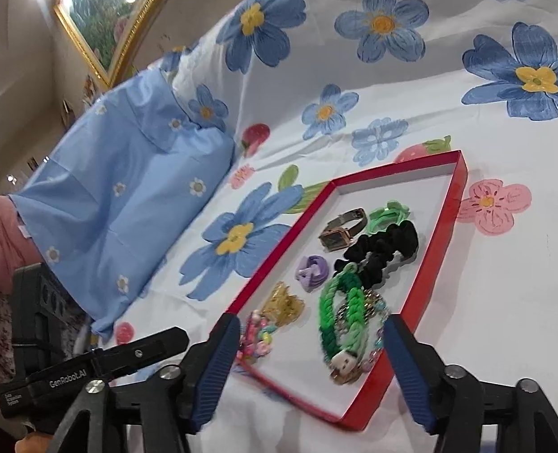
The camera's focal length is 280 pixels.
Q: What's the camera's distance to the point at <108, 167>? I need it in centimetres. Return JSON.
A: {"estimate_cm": 75.2}
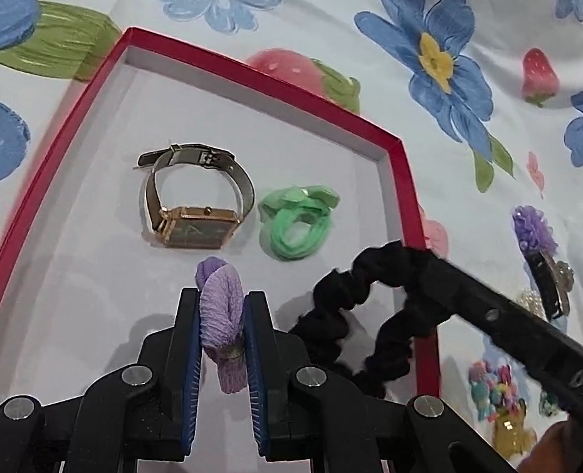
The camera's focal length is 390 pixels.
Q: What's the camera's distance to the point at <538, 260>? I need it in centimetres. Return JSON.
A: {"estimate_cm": 41.7}
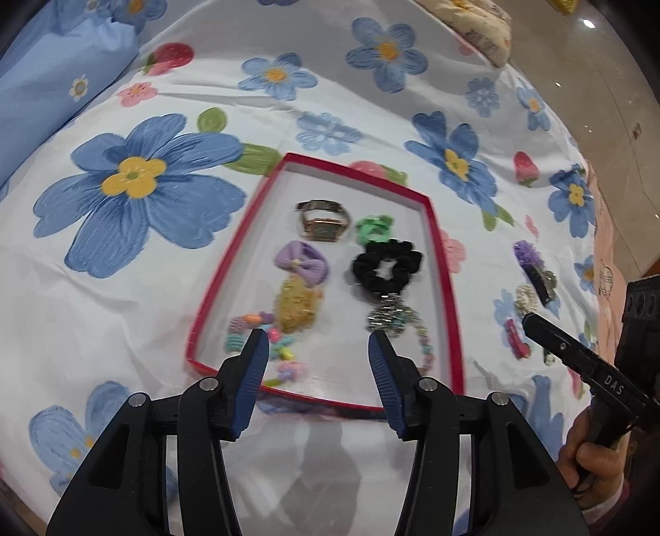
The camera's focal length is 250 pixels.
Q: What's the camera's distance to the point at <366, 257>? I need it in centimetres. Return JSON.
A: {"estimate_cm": 24.2}
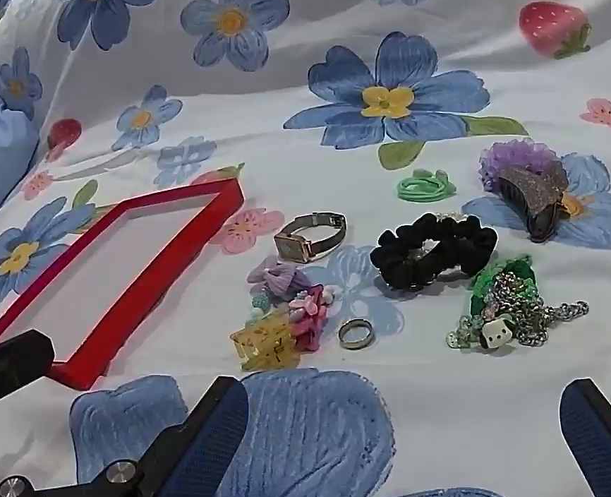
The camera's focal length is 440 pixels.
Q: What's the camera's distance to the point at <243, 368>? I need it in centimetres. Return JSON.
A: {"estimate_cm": 27.9}
